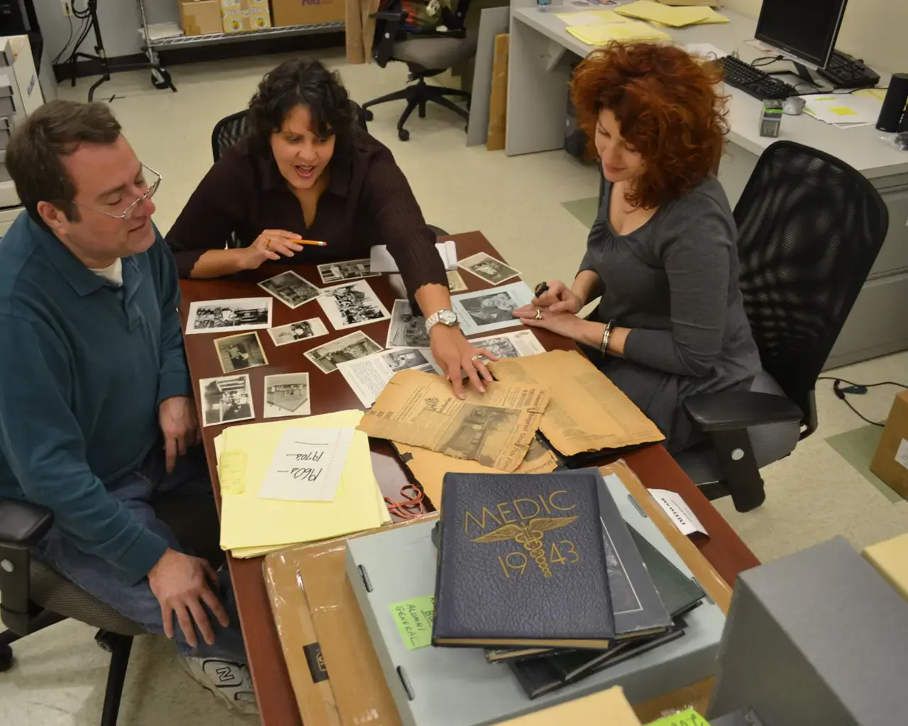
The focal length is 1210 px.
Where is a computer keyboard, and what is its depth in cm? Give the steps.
Location: (755, 80)
Endpoints: (722, 64), (795, 96)
Size in the image = √((795 − 722)² + (96 − 64)²) = 80 px
Physical size ≈ 24.0 cm
Depth = focal length × physical size ÷ size in the image = 1210 × 24.0 ÷ 80 = 363.0 cm
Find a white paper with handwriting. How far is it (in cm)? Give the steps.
Location: (307, 465)
Endpoints: (262, 498), (352, 429)
Size in the image = √((352 − 262)² + (498 − 429)²) = 113 px
Physical size ≈ 19.8 cm
Depth = focal length × physical size ÷ size in the image = 1210 × 19.8 ÷ 113 = 212.0 cm
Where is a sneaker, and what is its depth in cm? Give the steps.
Location: (224, 681)
Endpoints: (181, 656), (258, 706)
Size in the image = √((258 − 181)² + (706 − 656)²) = 92 px
Physical size ≈ 17.3 cm
Depth = focal length × physical size ÷ size in the image = 1210 × 17.3 ÷ 92 = 227.5 cm
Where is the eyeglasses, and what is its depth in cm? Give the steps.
Location: (133, 204)
Endpoints: (99, 213), (162, 178)
Size in the image = √((162 − 99)² + (213 − 178)²) = 72 px
Physical size ≈ 13.0 cm
Depth = focal length × physical size ÷ size in the image = 1210 × 13.0 ÷ 72 = 218.5 cm
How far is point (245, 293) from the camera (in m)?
2.60
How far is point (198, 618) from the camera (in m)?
2.16
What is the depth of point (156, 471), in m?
2.44
